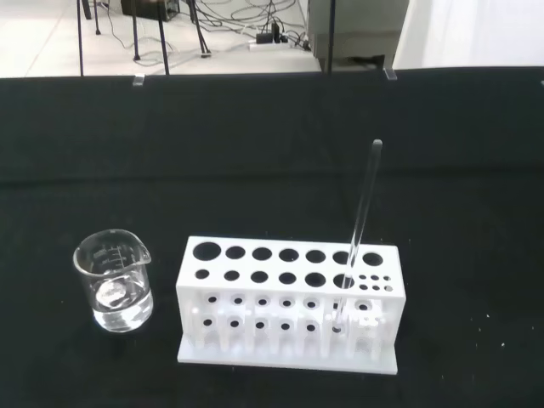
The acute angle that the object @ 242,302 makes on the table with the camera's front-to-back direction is 87°.
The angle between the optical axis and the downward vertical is 49°.
